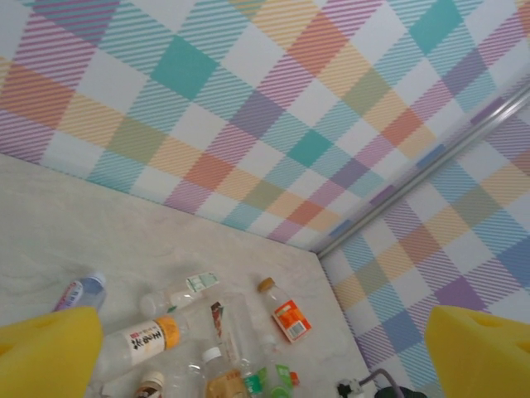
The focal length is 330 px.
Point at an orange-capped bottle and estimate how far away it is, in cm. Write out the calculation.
Location: (284, 310)
Edges: (263, 280), (303, 337)
Size in the image = sqrt((303 - 263)^2 + (337 - 280)^2) = 70 px
True size: about 15.1 cm
Distance from the camera = focal length * true size / size in the image = 330 * 15.1 / 70 = 71.2 cm
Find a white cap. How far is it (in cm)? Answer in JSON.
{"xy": [212, 352], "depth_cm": 53.2}
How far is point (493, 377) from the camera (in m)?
0.068
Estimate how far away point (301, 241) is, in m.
1.077
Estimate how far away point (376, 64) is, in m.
0.664
